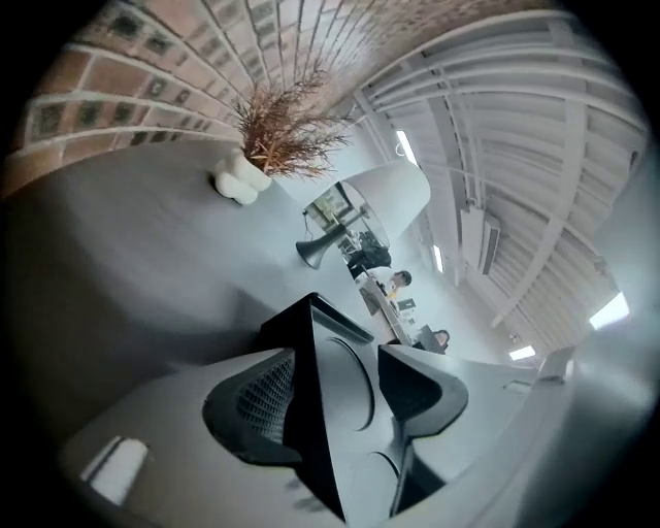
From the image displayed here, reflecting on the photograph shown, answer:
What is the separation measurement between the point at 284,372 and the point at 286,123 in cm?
31.1

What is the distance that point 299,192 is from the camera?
3.172 metres

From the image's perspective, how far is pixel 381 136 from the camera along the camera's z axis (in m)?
2.321

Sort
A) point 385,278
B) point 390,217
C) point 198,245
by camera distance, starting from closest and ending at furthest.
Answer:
point 198,245
point 390,217
point 385,278

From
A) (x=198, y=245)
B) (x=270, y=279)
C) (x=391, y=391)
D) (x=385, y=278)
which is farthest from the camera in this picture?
(x=385, y=278)

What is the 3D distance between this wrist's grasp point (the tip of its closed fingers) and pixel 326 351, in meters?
0.021

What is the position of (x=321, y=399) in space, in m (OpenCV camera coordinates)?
(-0.008, 0.090, 0.085)

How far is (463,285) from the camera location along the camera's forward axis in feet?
11.273

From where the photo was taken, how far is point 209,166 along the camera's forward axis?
24.8cm

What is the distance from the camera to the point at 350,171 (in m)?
3.027

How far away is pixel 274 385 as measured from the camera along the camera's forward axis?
0.078 metres

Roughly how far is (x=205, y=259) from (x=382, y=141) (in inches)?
132.95

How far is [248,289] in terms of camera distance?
0.614ft

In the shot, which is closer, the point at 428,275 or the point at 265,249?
the point at 265,249

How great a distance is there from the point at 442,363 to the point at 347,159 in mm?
3597

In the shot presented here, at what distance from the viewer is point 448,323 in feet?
10.624

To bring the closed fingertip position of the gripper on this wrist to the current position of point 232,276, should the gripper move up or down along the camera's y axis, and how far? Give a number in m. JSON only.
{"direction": "up", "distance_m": 0.039}

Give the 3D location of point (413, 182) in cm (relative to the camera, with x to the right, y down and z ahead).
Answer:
(18.3, -19.3, 31.2)

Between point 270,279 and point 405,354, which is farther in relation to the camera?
point 270,279

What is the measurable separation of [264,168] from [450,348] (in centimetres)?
452.0

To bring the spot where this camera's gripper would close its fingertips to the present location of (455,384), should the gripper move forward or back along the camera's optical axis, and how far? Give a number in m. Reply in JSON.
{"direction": "back", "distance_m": 0.061}

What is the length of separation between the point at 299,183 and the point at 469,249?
12.263 feet

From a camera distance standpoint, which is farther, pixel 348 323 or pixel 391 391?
pixel 348 323

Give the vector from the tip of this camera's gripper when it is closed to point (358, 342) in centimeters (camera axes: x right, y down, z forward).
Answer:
(2.2, 4.1, 6.6)

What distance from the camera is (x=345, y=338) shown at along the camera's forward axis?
0.510ft

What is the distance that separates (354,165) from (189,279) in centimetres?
358.6

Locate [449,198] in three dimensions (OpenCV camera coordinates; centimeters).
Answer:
(207.7, -120.6, 230.4)
